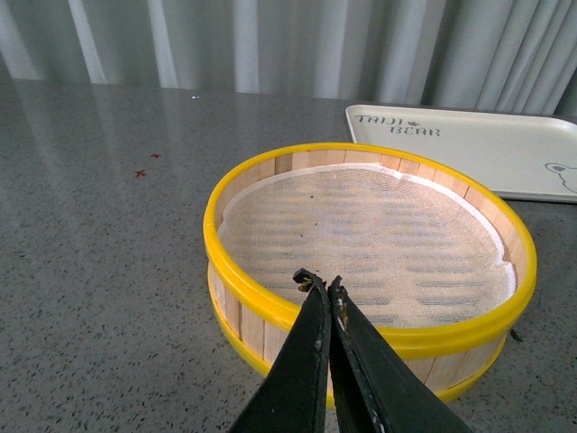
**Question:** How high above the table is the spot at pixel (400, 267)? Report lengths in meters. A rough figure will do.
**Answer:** It's 0.03 meters up.

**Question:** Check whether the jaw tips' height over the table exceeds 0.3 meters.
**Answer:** no

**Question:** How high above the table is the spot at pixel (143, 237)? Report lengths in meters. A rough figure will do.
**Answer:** It's 0.00 meters up.

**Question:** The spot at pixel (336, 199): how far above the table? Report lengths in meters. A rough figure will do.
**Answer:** It's 0.03 meters up.

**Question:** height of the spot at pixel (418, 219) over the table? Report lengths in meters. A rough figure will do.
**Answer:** Its height is 0.03 meters.

